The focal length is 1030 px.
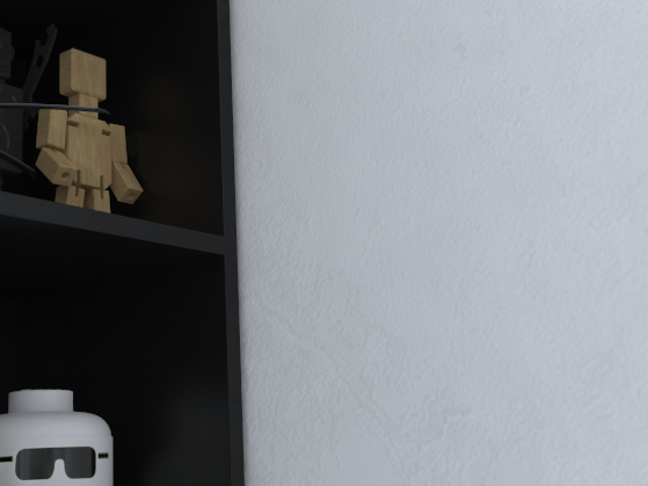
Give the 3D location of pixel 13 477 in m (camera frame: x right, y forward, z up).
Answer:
(-0.28, 0.93, -0.21)

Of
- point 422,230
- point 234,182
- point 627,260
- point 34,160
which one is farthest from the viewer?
point 34,160

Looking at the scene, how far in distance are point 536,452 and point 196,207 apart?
0.44 metres

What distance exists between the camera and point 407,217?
0.94m

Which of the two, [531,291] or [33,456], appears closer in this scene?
[531,291]

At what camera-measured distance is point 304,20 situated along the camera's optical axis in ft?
3.44

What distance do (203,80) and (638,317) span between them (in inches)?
20.7

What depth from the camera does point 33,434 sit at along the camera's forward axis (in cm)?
94

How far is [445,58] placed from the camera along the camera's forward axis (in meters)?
0.94

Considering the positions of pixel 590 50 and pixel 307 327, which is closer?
pixel 590 50

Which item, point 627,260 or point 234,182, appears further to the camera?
point 234,182

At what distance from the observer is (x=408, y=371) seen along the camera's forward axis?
91cm

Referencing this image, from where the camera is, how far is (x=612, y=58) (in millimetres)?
835

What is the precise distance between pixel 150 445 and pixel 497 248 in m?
0.43

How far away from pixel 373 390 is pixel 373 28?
0.35m

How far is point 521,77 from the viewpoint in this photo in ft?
2.90

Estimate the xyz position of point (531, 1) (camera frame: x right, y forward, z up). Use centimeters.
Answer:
(18, 89, 21)

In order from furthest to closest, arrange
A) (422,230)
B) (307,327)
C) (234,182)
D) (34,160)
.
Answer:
(34,160) → (234,182) → (307,327) → (422,230)

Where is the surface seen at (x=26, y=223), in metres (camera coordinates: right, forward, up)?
(-0.25, 0.87, 0.02)

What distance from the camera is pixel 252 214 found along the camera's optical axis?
1057 millimetres

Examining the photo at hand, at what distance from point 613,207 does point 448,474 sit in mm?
264

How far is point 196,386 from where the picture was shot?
1.04 metres

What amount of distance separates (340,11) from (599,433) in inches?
18.9
